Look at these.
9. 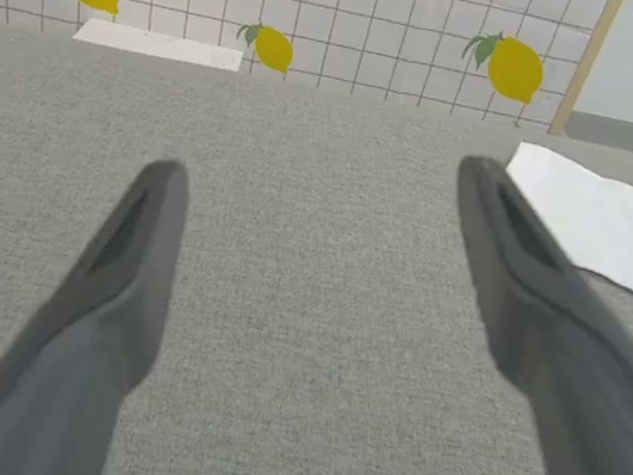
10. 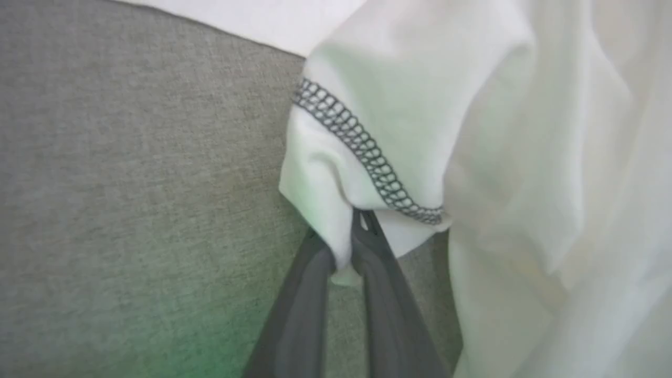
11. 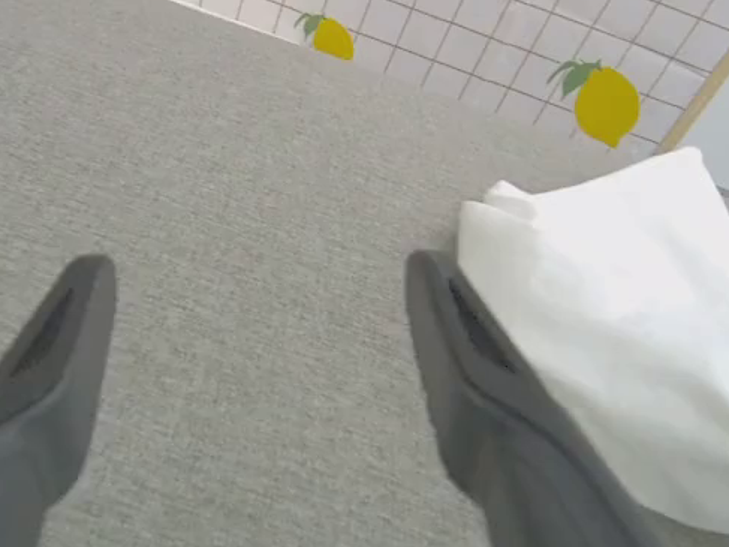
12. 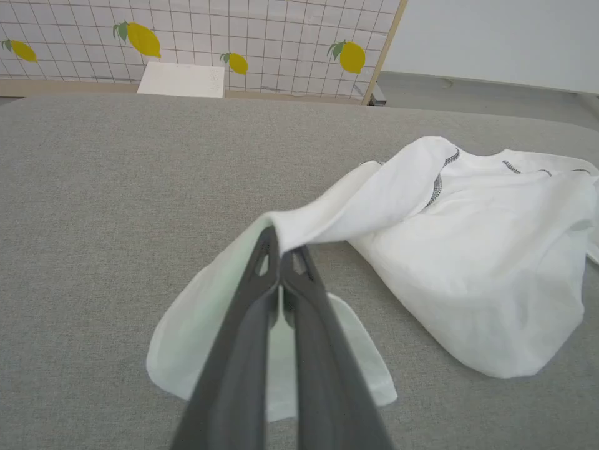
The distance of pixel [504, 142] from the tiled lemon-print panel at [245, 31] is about 67.4 cm.
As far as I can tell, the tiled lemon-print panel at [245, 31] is 78.4 cm from the camera.
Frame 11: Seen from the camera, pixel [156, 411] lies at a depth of 18.4 cm.
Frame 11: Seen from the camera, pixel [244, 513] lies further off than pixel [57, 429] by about 9.5 cm.
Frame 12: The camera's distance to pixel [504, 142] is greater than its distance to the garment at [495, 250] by 19.8 cm.
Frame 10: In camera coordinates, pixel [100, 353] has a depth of 7.2 cm.
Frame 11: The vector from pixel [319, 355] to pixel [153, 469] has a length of 6.3 cm.
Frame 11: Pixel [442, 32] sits 87.6 cm from the camera.
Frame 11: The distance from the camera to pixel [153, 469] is 17.3 cm.
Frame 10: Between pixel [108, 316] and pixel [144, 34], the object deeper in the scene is pixel [144, 34].
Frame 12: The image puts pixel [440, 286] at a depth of 26.6 cm.
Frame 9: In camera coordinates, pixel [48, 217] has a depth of 27.1 cm.
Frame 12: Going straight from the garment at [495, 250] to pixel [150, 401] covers 31.5 cm.
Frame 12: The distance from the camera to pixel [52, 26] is 68.6 cm.
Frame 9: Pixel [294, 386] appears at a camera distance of 23.7 cm.
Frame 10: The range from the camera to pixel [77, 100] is 8.6 cm.
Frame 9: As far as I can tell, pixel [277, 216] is 30.2 cm from the camera.
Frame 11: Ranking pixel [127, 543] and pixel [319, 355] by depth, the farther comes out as pixel [319, 355].
